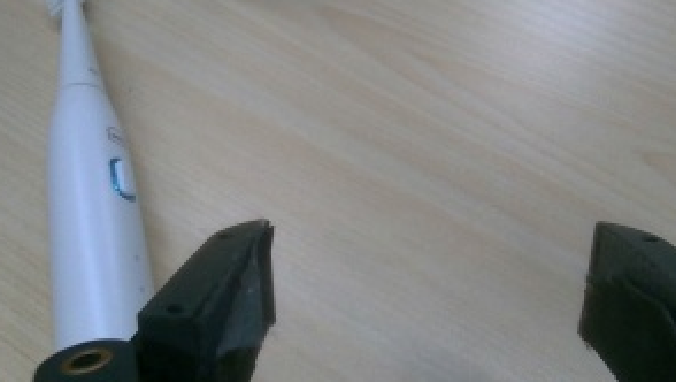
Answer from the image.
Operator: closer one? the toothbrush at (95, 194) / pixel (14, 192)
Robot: toothbrush at (95, 194)
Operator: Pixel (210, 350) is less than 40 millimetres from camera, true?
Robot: no
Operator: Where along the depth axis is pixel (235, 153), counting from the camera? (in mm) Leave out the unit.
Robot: 189
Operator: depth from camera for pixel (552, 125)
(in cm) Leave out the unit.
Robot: 19.5
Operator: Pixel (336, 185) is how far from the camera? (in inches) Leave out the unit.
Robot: 7.1
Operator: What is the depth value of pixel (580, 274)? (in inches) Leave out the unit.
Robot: 6.3
